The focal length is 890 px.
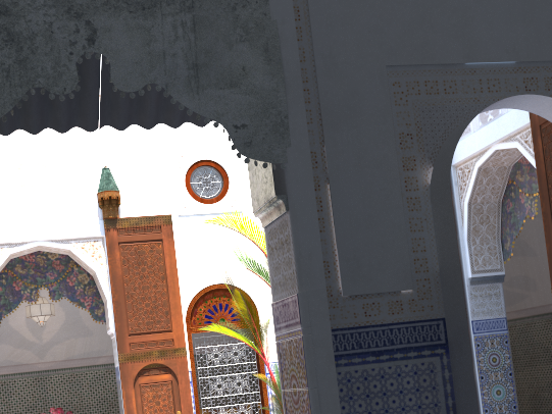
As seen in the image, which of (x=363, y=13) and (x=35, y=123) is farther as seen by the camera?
(x=35, y=123)

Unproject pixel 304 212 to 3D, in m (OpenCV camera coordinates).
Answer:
(0.08, 0.02, 2.73)

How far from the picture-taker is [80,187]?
7.49 meters

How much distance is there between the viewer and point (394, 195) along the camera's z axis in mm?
3130

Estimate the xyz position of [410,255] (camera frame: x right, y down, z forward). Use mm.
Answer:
(460, 169, 3108)

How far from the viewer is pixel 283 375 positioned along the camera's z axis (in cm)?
286

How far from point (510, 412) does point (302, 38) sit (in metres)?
3.97

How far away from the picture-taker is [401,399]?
2987 mm

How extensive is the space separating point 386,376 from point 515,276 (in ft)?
24.1

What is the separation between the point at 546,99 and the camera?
323 centimetres

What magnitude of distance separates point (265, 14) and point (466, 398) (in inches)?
54.7

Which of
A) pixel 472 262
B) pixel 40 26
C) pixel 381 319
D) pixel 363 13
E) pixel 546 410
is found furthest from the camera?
pixel 546 410

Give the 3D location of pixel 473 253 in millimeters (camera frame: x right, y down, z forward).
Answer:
(1378, 333, 6356)

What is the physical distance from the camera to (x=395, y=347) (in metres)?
3.02

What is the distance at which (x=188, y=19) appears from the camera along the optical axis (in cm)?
274

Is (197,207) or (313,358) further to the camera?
(197,207)

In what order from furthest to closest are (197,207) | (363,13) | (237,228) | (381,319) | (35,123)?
(197,207), (237,228), (35,123), (363,13), (381,319)

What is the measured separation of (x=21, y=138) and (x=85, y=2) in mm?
5019

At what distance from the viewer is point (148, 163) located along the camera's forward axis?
7.71m

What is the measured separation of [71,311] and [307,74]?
6.94 m

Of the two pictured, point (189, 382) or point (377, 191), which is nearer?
point (377, 191)

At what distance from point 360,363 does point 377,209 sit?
528 mm

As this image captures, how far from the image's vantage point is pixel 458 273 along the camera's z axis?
9.83 ft
